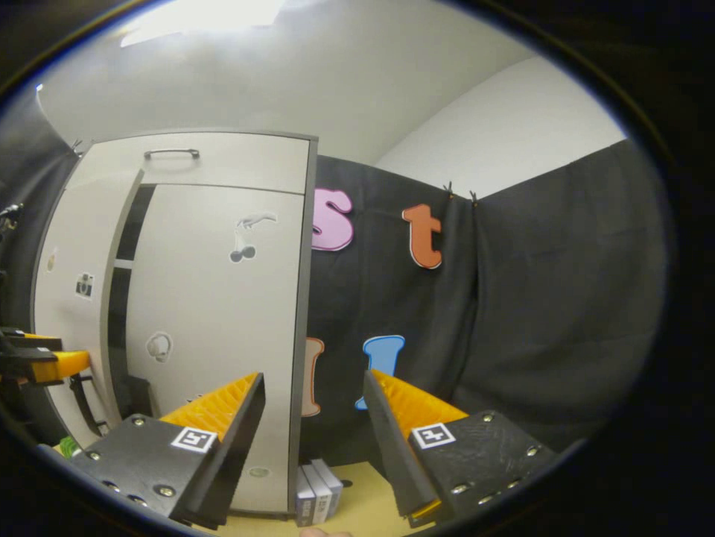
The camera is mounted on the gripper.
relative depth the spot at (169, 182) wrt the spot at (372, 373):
15 cm
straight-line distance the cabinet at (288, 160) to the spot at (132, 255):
33 cm
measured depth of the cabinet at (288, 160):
39 cm
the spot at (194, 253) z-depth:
28 cm
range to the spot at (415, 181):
95 cm
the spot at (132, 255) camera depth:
24 cm
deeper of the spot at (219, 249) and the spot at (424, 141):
the spot at (424, 141)
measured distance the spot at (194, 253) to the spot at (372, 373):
30 cm
